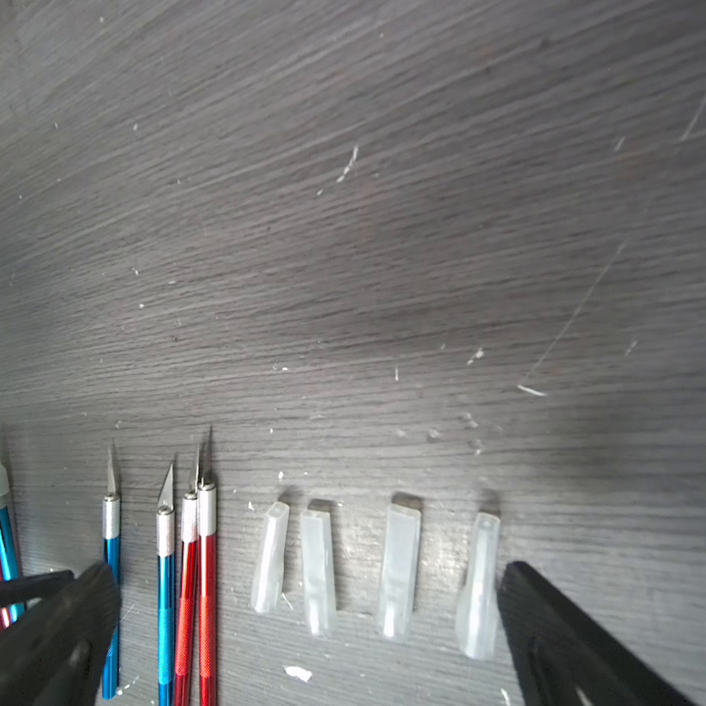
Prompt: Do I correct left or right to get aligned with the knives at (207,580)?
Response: left

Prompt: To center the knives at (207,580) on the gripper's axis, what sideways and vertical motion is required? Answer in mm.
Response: 52 to the left, then 81 down

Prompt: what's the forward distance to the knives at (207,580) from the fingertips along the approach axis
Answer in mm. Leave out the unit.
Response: 58

